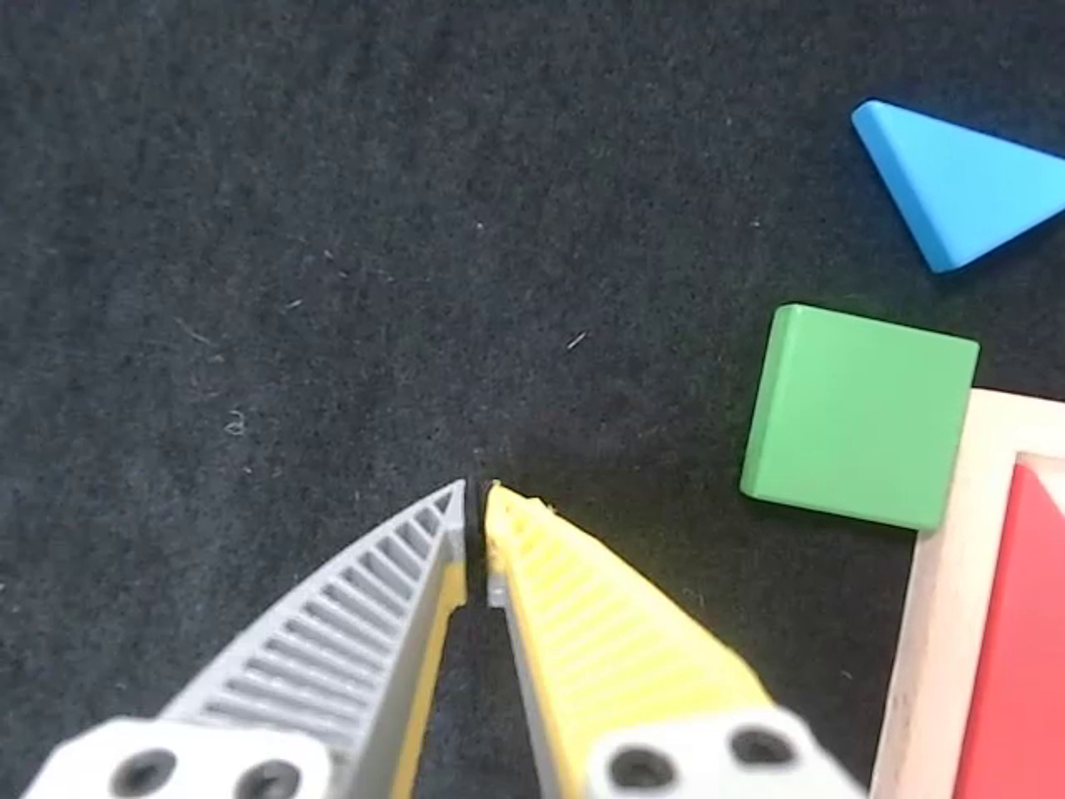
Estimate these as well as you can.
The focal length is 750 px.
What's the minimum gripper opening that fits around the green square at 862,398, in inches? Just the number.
1.4
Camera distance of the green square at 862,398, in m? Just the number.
0.135
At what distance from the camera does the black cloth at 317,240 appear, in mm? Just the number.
142
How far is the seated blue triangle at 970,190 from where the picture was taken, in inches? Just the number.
5.4
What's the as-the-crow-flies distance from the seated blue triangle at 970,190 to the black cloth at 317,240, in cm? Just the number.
12.0
